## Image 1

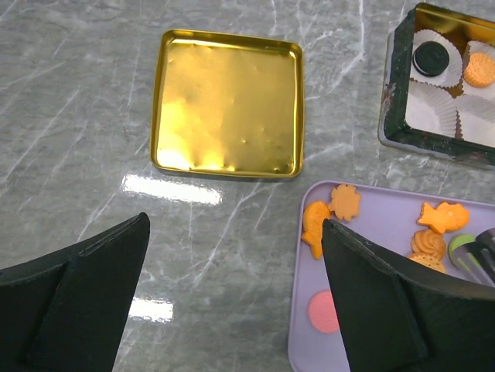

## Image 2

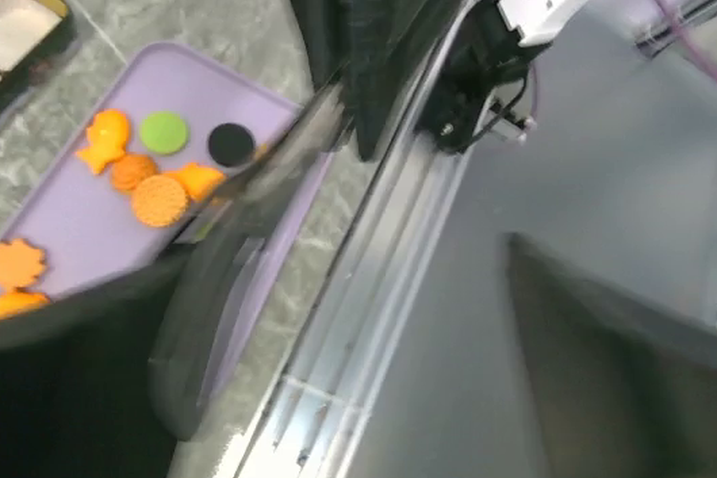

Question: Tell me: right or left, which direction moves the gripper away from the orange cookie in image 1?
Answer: left

